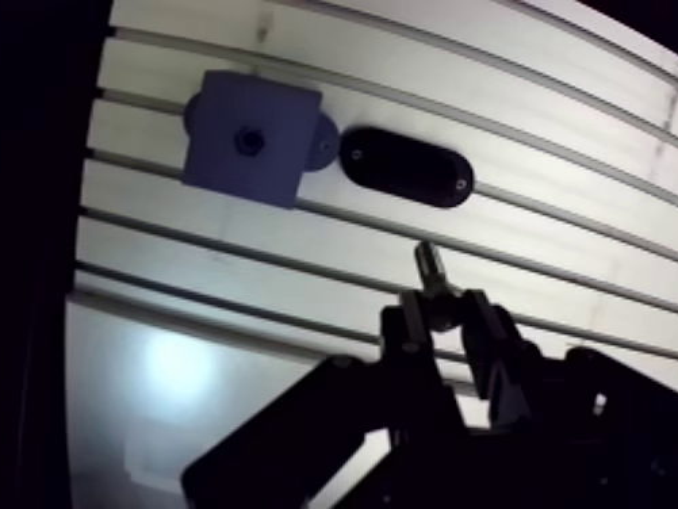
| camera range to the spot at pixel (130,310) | 16.6 inches |
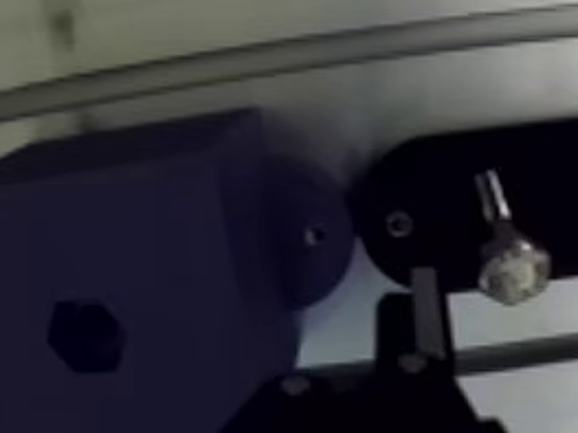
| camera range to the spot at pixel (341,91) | 9.4 inches |
